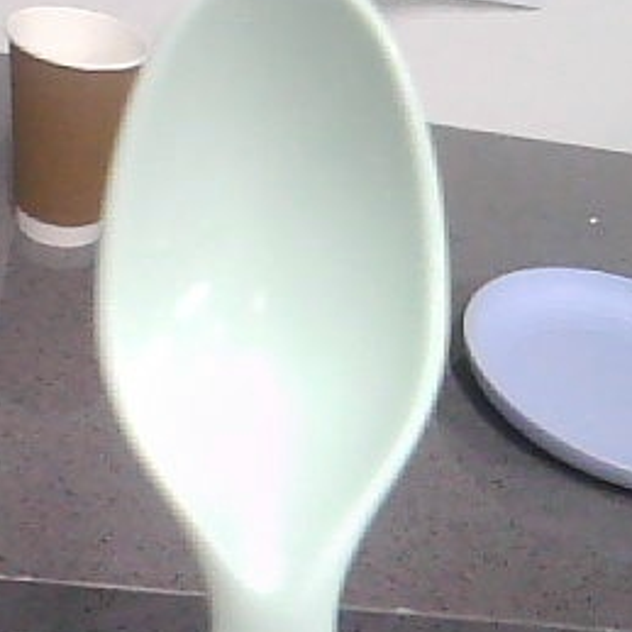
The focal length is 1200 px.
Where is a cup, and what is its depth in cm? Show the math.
Location: (79, 59)
Opposite edges: (76, 8), (76, 245)
Apparent size = 245 - 8 = 237 px
Actual size ~ 14.9 cm
Depth = focal length * actual size / apparent size = 1200 * 14.9 / 237 = 75.4 cm
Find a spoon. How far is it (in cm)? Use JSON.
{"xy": [274, 279], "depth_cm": 14.0}
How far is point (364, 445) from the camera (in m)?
0.13
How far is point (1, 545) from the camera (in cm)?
58.7
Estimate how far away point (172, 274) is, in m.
0.14
